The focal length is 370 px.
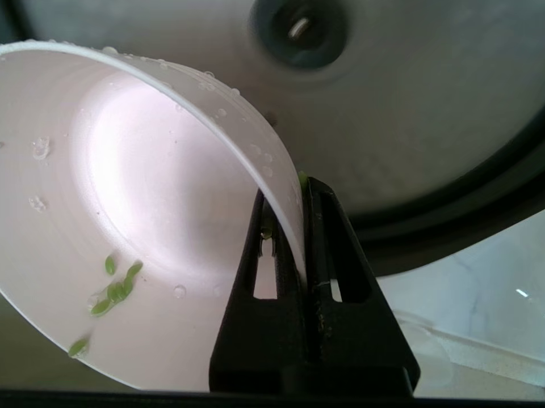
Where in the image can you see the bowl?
[112, 221]

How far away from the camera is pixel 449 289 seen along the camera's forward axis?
1.507 ft

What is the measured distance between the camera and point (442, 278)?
1.483 ft

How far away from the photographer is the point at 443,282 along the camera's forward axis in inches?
17.91

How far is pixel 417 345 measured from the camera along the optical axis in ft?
1.589

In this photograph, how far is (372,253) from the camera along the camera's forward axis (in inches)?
8.77

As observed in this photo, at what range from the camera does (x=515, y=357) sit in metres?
0.509

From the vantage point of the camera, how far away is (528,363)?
0.513 m
